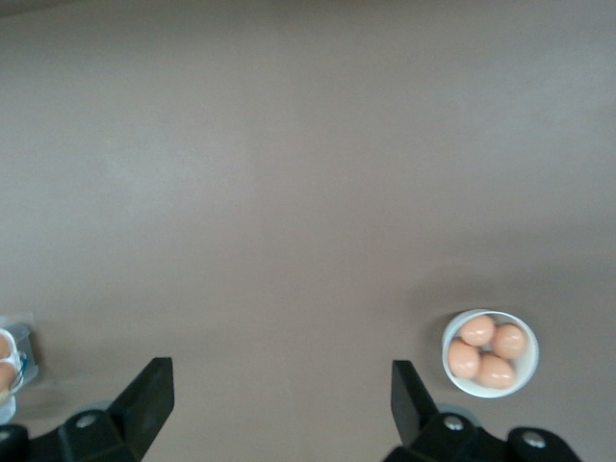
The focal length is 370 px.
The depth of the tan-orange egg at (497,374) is 47 centimeters.
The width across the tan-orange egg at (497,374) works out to 4 centimeters.
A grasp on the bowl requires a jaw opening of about 12 centimeters.
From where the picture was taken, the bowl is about 48 centimeters away.
